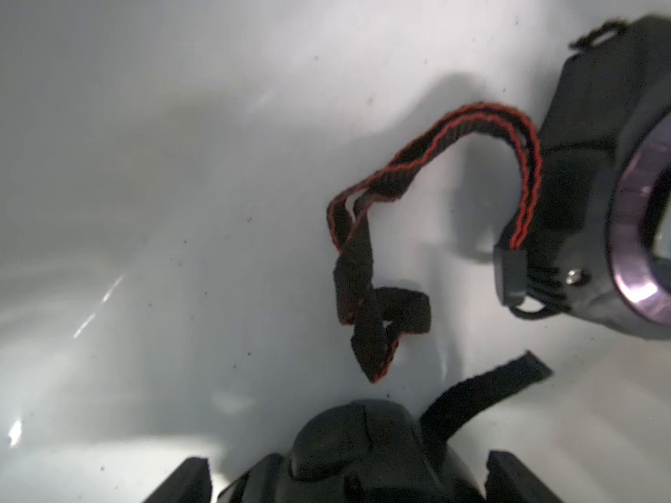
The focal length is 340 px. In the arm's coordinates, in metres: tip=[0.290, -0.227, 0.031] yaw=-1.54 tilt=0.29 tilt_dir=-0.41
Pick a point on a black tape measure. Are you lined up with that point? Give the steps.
Black tape measure: pixel (361, 489)
Where the gripper would land: (339, 418)
Gap right in the picture ≈ 0.000 m
Gap up in the picture ≈ 0.009 m, ignoring height (the point only appears below the landing spot because of the viewpoint)
Picture right, in the arm's axes = (cos(yaw), sin(yaw)) = (cos(-1.54), sin(-1.54)) = (0.031, -1.000)
Picture up, in the arm's axes = (-sin(yaw), cos(yaw)) = (1.000, 0.031)
Move = gap right · picture right + gap up · picture up = 0.000 · (0.031, -1.000) + 0.009 · (1.000, 0.031) = (0.009, 0.000) m
Target = tip + move = (0.290, -0.227) + (0.009, 0.000) = (0.299, -0.227) m
Length of the move = √(0.009² + 0.000²) = 0.009 m
Lined up (within 0.02 m)? 0.009 < 0.02, so yes
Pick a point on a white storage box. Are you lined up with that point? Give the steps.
White storage box: pixel (83, 154)
Where the gripper would land: (339, 418)
Gap right in the picture ≈ -0.066 m
Gap up in the picture ≈ 0.078 m
Picture right, in the arm's axes = (cos(yaw), sin(yaw)) = (cos(-1.54), sin(-1.54)) = (0.031, -1.000)
Picture up, in the arm's axes = (-sin(yaw), cos(yaw)) = (1.000, 0.031)
Move = gap right · picture right + gap up · picture up = -0.066 · (0.031, -1.000) + 0.078 · (1.000, 0.031) = (0.076, 0.068) m
Target = tip + move = (0.290, -0.227) + (0.076, 0.068) = (0.366, -0.159) m
Length of the move = √(0.076² + 0.068²) = 0.102 m
Lined up (within 0.02 m)? 0.102 ≥ 0.02, so no
